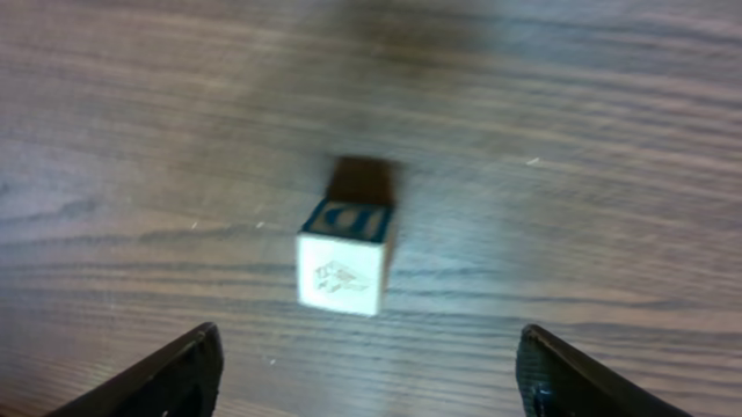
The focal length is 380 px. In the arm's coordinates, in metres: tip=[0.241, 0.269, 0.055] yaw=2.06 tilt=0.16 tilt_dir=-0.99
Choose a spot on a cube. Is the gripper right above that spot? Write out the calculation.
Cube: pixel (343, 235)
Going straight down, the gripper lands at: (384, 267)
Offset right in the picture ≈ -0.015 m
Offset up in the picture ≈ 0.009 m
Picture right, in the arm's axes = (cos(yaw), sin(yaw)) = (cos(2.06), sin(2.06)) = (-0.470, 0.883)
Picture up, in the arm's axes = (-sin(yaw), cos(yaw)) = (-0.883, -0.470)
Move = offset right × picture right + offset up × picture up = -0.015 × (-0.470, 0.883) + 0.009 × (-0.883, -0.470) = (-0.001, -0.017) m
Goal = tip + move = (0.241, 0.269) + (-0.001, -0.017) = (0.240, 0.252) m
Distance to move = √((-0.001)² + (-0.017)²) = 0.017 m
Lined up (within 0.02 m)? 0.017 < 0.02, so yes
